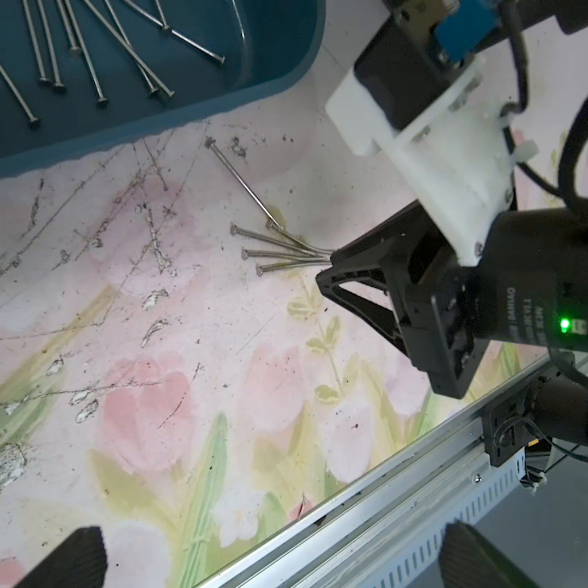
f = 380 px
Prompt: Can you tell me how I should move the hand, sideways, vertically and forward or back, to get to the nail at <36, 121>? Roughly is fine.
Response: Left 12 centimetres / up 9 centimetres / forward 16 centimetres

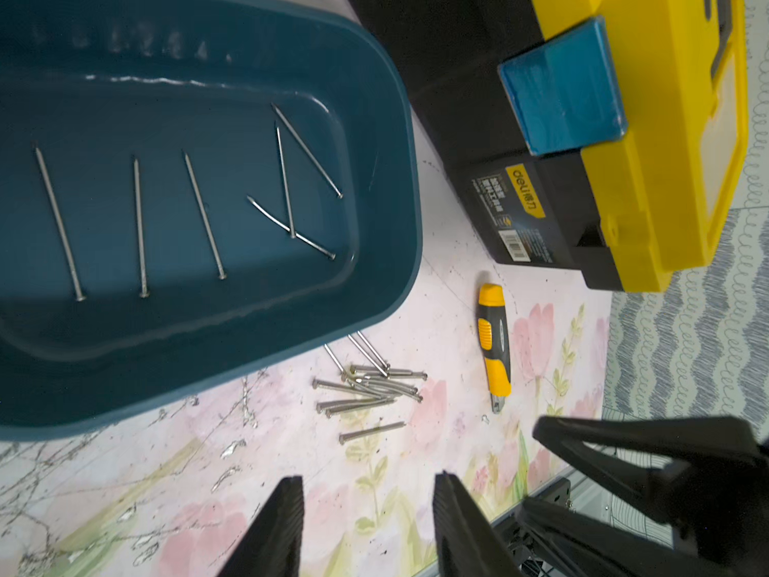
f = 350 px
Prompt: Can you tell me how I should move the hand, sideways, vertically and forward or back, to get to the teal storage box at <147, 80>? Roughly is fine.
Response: Left 12 centimetres / up 10 centimetres / forward 16 centimetres

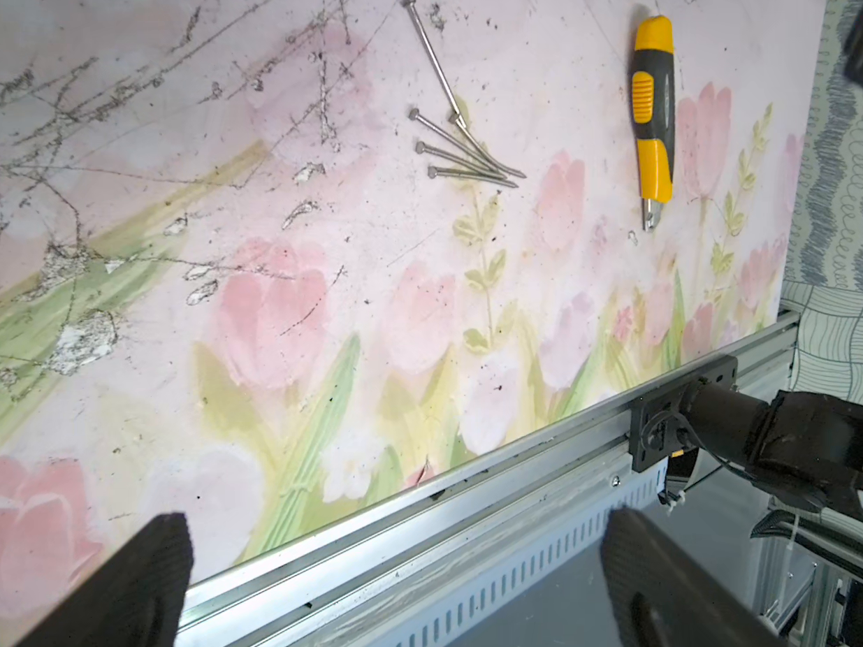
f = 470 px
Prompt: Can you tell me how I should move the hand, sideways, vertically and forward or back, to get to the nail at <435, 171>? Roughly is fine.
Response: Right 2 centimetres / up 1 centimetre / forward 21 centimetres

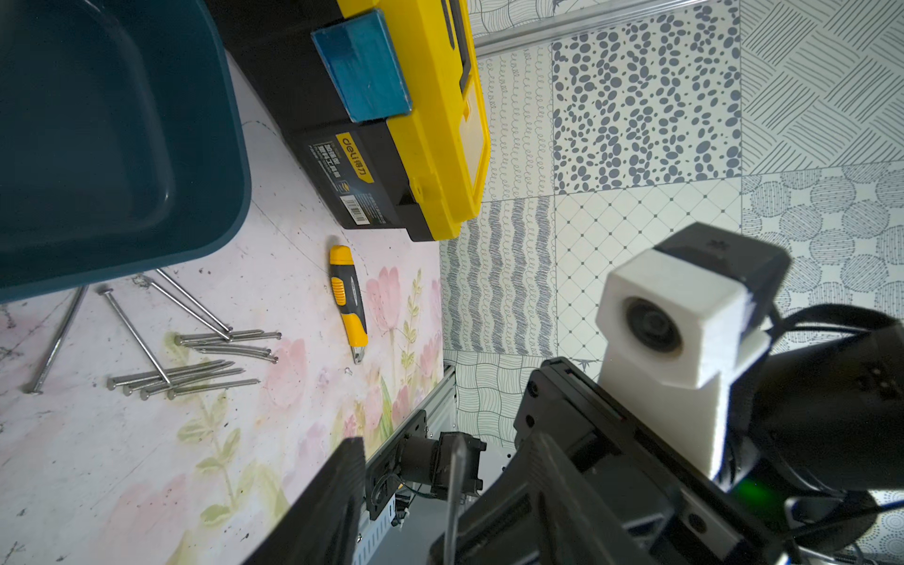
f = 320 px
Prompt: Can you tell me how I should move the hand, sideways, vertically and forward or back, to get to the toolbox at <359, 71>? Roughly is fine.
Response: Left 6 centimetres / up 11 centimetres / forward 21 centimetres

